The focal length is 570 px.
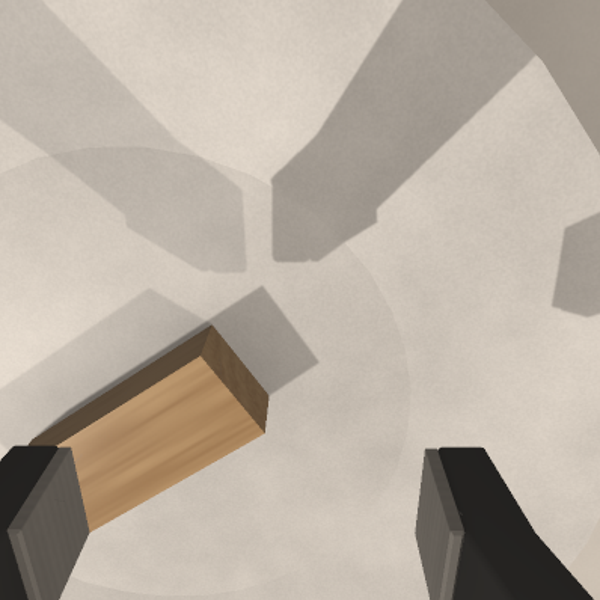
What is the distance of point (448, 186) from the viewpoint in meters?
0.133

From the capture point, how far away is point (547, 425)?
153mm

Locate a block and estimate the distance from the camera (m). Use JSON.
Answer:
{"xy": [162, 425], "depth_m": 0.146}

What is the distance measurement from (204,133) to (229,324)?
50 millimetres

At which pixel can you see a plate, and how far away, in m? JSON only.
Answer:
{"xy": [266, 211], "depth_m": 0.145}

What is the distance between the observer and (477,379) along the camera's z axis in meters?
0.155

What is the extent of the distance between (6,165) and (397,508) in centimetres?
14.6

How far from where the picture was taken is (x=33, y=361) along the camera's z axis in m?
0.161

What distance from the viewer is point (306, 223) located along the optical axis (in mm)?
146

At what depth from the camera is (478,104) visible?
122mm

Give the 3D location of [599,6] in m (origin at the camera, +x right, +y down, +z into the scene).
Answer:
(0.067, -0.065, 0.131)

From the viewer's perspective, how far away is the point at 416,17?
115 mm

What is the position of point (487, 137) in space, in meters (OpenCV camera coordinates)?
(0.041, -0.035, 0.125)

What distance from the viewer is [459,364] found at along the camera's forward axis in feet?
0.509
